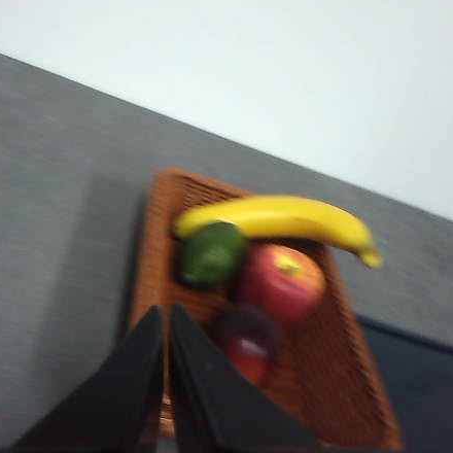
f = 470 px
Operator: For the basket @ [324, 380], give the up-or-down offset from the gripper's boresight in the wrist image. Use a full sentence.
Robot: In the tool frame, the up-or-down offset from the tool line to the basket @ [324, 380] is 19.6 centimetres down.
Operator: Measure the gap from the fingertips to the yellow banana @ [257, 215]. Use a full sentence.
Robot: The distance separating the yellow banana @ [257, 215] from the fingertips is 36.4 centimetres.
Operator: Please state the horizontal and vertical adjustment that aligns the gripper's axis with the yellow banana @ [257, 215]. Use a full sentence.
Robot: The in-plane displacement from the gripper axis to the yellow banana @ [257, 215] amounts to 9.2 centimetres right and 10.4 centimetres down.
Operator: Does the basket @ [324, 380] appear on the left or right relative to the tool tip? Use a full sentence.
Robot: Measured against the claw, the basket @ [324, 380] lies right.
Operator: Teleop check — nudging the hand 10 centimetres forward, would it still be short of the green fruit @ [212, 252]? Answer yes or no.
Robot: yes
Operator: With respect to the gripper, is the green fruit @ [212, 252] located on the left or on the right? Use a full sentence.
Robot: Horizontally, the green fruit @ [212, 252] is offset from the gripper to the right.
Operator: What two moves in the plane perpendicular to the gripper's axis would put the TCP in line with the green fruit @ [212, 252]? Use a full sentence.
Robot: Aligning the claw with the green fruit @ [212, 252] in the end effector's frame takes 4.0 centimetres right and 11.2 centimetres down.
